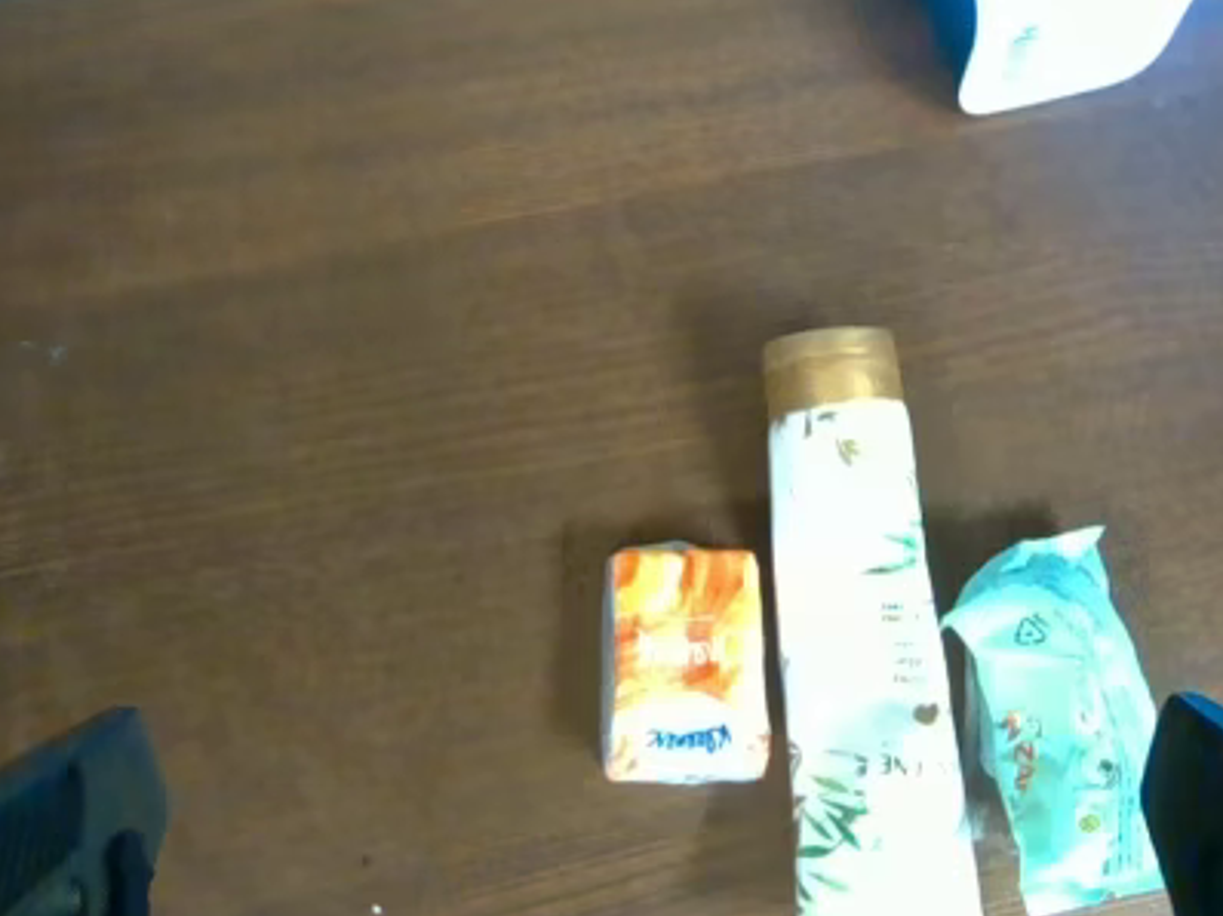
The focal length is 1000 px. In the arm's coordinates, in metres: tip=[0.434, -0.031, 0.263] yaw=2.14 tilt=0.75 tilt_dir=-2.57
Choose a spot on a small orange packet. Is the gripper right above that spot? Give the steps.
Small orange packet: at (689, 730)
Going straight down, the gripper lands at: (658, 718)
Gap right in the image ≈ 0.010 m
Gap up in the image ≈ -0.003 m
Image right, in the arm's axes = (cos(yaw), sin(yaw)) = (cos(2.14), sin(2.14)) = (-0.539, 0.842)
Image up, in the arm's axes = (-sin(yaw), cos(yaw)) = (-0.842, -0.539)
Move = gap right × image right + gap up × image up = 0.010 × (-0.539, 0.842) + (-0.003) × (-0.842, -0.539) = (-0.003, 0.010) m
New position = tip + move = (0.434, -0.031) + (-0.003, 0.010) = (0.431, -0.021) m
Length of the move = √((-0.003)² + 0.010²) = 0.010 m
Lined up (within 0.02 m)? 0.010 < 0.02, so yes
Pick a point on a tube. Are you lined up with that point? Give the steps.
Tube: at (886, 868)
Going straight down, the gripper lands at: (658, 718)
Gap right in the image ≈ 0.071 m
Gap up in the image ≈ -0.044 m
Image right, in the arm's axes = (cos(yaw), sin(yaw)) = (cos(2.14), sin(2.14)) = (-0.539, 0.842)
Image up, in the arm's axes = (-sin(yaw), cos(yaw)) = (-0.842, -0.539)
Move = gap right × image right + gap up × image up = 0.071 × (-0.539, 0.842) + (-0.044) × (-0.842, -0.539) = (-0.001, 0.083) m
New position = tip + move = (0.434, -0.031) + (-0.001, 0.083) = (0.433, 0.052) m
Length of the move = √((-0.001)² + 0.083²) = 0.083 m
Lined up (within 0.02 m)? 0.083 ≥ 0.02, so no
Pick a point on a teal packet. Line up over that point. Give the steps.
Teal packet: at (1058, 708)
Going straight down, the gripper lands at: (658, 718)
Gap right in the image ≈ 0.126 m
Gap up in the image ≈ 0.004 m
Image right, in the arm's axes = (cos(yaw), sin(yaw)) = (cos(2.14), sin(2.14)) = (-0.539, 0.842)
Image up, in the arm's axes = (-sin(yaw), cos(yaw)) = (-0.842, -0.539)
Move = gap right × image right + gap up × image up = 0.126 × (-0.539, 0.842) + 0.004 × (-0.842, -0.539) = (-0.071, 0.104) m
New position = tip + move = (0.434, -0.031) + (-0.071, 0.104) = (0.363, 0.073) m
Length of the move = √((-0.071)² + 0.104²) = 0.126 m
Lined up before moving (within 0.02 m)? 0.126 ≥ 0.02, so no
